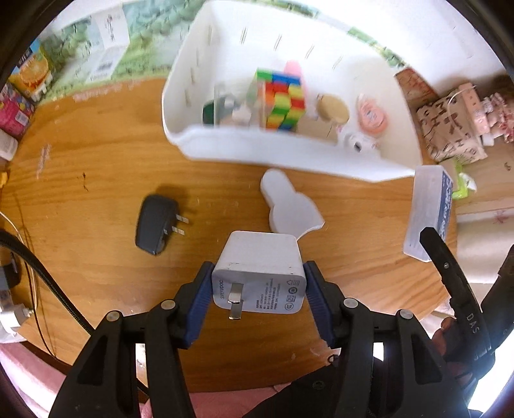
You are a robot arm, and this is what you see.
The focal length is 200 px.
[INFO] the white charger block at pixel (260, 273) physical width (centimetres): 4.8
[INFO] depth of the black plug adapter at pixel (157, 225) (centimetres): 17.4
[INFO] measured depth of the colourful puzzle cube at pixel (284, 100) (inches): 7.2
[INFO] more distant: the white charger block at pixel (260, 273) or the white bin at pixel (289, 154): white bin
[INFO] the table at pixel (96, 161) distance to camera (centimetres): 17.9
